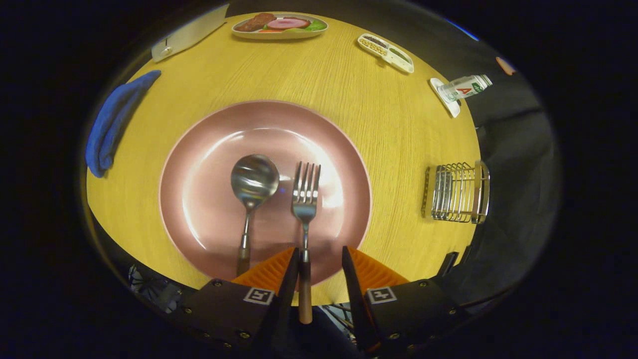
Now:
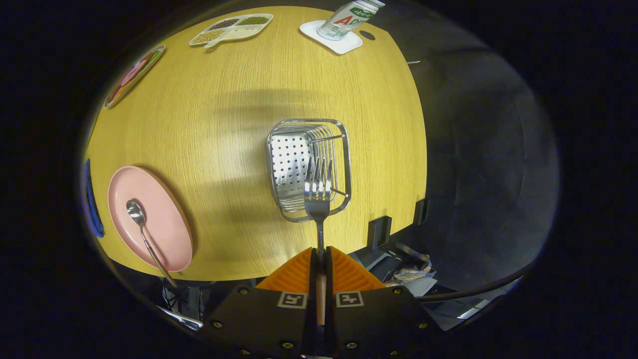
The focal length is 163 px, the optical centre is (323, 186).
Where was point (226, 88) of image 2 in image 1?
[405, 108]
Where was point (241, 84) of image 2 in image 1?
[414, 112]
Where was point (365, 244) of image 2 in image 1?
[436, 274]
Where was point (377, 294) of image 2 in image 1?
on the gripper
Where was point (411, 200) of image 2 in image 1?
[466, 242]
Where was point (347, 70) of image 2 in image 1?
[456, 131]
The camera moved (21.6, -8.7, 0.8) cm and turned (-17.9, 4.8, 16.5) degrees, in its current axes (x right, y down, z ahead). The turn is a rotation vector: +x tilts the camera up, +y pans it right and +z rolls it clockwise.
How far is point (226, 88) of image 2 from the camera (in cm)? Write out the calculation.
Match in image 1: (405, 108)
Lens distortion: too large to triangulate
Depth ≈ 17.2 cm
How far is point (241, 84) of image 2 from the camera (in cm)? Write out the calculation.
Match in image 1: (414, 112)
Lens distortion: too large to triangulate
Depth ≈ 18.1 cm
